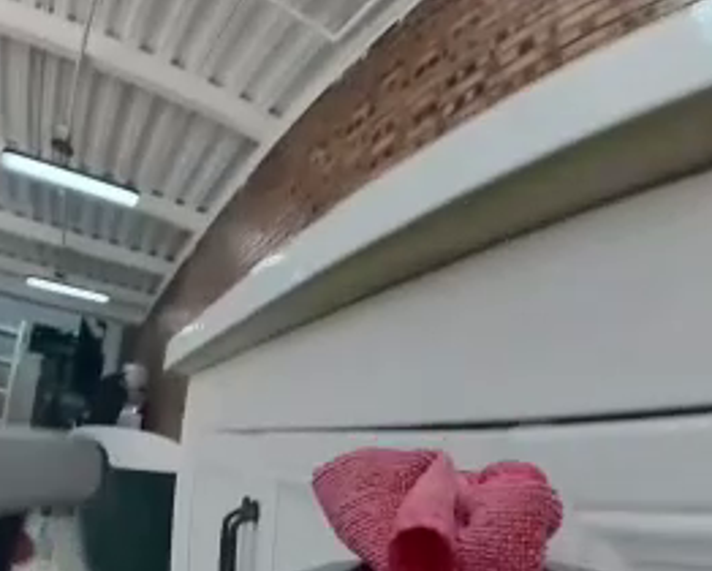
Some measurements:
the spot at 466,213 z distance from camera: 0.21 m
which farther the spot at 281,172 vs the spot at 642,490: The spot at 281,172
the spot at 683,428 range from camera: 0.10 m
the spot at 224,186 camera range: 3.94 m
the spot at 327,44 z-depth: 2.45 m
